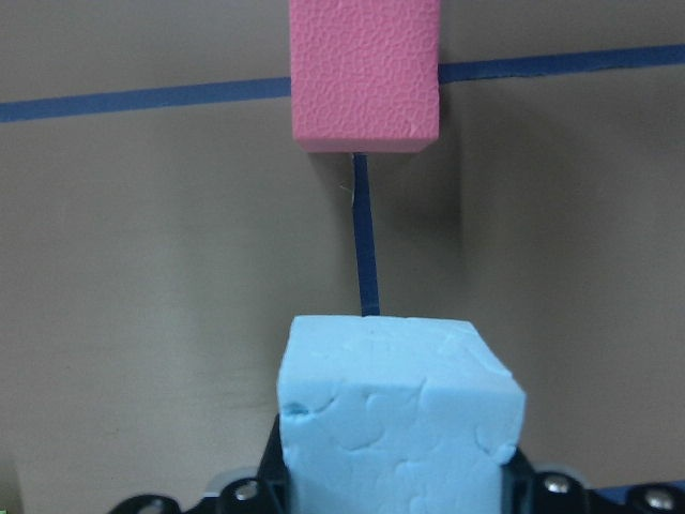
Operator: How much farther than point (435, 452) is point (122, 39) from the camera?
Robot: Along the depth axis, point (122, 39) lies beyond point (435, 452) by 0.134 m.
Operator: Checking: how far is point (297, 220) from my camera right now?
Robot: The depth of point (297, 220) is 0.260 m.
Operator: How far away does point (437, 246) sit from the point where this was shot?
Robot: The camera is separated from point (437, 246) by 0.262 m.
Operator: How far into the scene is point (185, 310), counting from the camera?
Robot: Seen from the camera, point (185, 310) lies at a depth of 0.265 m.
